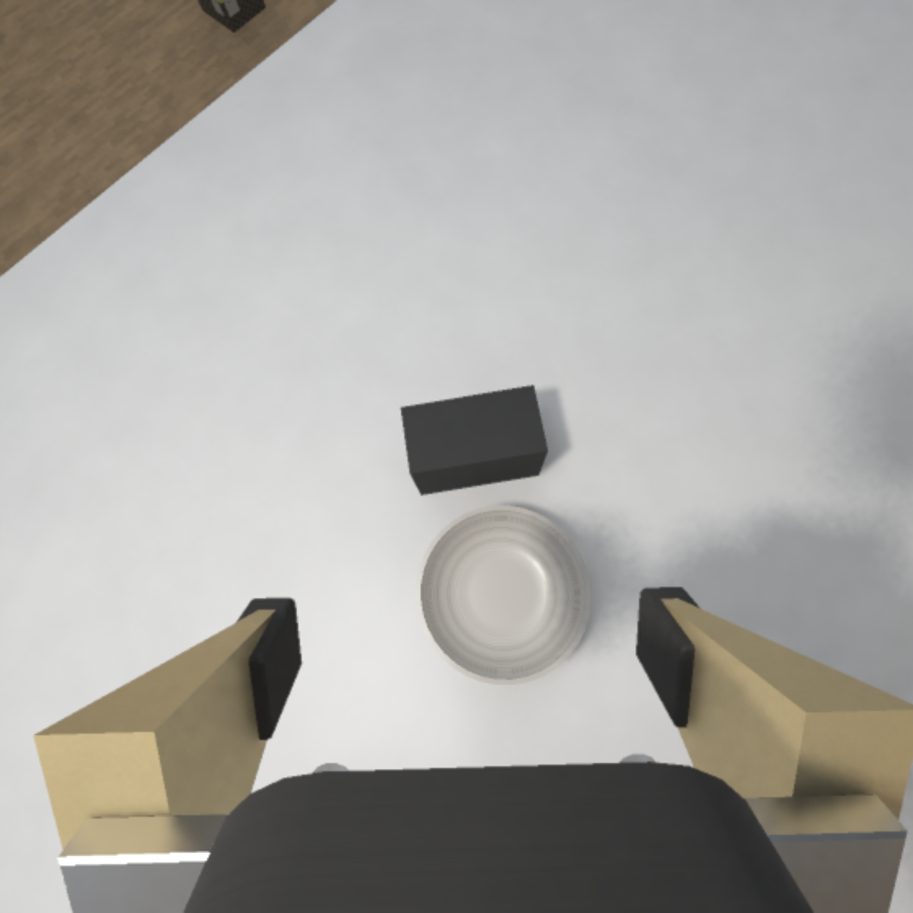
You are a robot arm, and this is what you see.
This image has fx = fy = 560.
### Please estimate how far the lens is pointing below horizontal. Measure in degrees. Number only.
74

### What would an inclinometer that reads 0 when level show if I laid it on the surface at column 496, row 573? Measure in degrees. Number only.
0

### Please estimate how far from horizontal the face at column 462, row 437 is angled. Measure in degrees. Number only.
0

